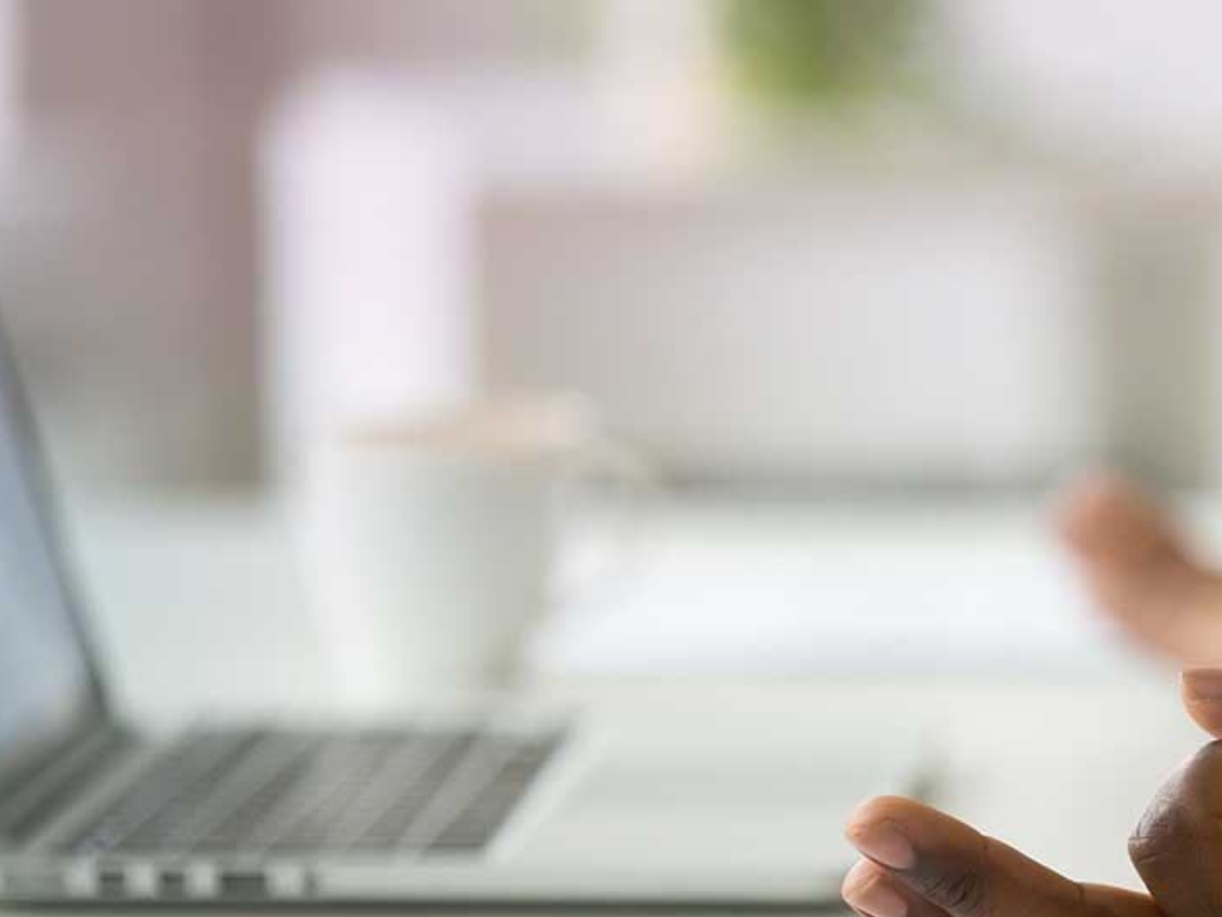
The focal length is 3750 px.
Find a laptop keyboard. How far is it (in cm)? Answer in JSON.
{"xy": [317, 792], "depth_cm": 93.6}
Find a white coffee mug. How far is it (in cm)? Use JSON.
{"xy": [446, 535], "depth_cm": 116.0}
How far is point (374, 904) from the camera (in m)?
0.869
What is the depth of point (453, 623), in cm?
117.5
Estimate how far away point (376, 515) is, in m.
1.157
